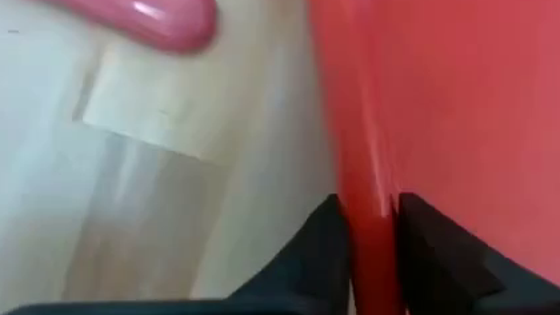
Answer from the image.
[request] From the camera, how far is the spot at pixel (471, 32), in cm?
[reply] That's 11.9 cm.
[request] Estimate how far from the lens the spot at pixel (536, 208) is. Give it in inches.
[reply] I'd estimate 4.7 in.
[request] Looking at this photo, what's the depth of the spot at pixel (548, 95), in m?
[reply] The depth is 0.119 m.
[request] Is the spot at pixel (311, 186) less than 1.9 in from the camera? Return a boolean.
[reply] false
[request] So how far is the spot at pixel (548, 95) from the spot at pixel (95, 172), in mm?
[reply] ~126 mm
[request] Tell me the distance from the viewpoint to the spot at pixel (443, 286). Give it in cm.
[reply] Maybe 6.8 cm.
